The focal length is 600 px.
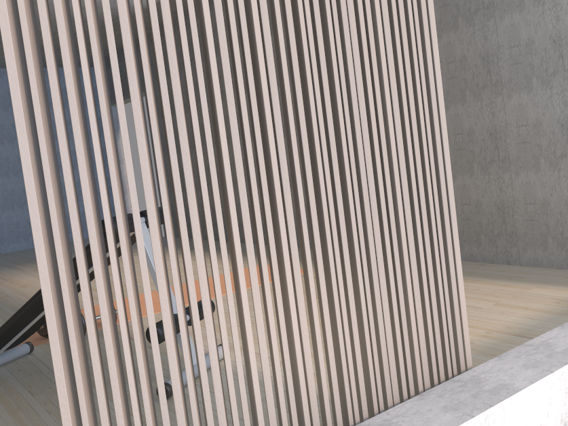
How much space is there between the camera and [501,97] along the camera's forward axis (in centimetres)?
388

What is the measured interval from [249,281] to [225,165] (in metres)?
3.40

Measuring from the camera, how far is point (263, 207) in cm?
133

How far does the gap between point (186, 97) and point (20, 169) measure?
347 centimetres

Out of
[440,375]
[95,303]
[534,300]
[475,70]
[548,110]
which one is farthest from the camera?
[95,303]

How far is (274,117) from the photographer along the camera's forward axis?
132 centimetres

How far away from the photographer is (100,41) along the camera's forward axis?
113 centimetres

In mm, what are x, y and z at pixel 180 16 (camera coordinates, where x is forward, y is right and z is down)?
(1188, -206, -390)

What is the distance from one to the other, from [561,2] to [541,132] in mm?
766

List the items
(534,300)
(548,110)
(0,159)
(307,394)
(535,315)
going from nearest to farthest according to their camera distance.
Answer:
(307,394) → (535,315) → (534,300) → (548,110) → (0,159)

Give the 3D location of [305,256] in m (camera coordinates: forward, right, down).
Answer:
(1.38, 0.05, 0.10)

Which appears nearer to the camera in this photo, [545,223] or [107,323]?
[107,323]

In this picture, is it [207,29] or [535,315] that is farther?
[535,315]

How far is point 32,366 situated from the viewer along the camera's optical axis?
3.14m

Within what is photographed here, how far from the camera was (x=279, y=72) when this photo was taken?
137 cm

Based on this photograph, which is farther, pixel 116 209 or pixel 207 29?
pixel 207 29

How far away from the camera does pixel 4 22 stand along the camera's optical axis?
1004 mm

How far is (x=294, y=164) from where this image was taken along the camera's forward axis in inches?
53.2

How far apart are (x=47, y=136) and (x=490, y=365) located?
129 centimetres

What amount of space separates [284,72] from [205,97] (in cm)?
21

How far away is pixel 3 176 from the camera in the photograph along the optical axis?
9.11 metres

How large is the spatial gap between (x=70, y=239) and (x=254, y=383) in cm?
904

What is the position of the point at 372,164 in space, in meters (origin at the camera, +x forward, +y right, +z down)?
(1.53, 0.23, -0.12)
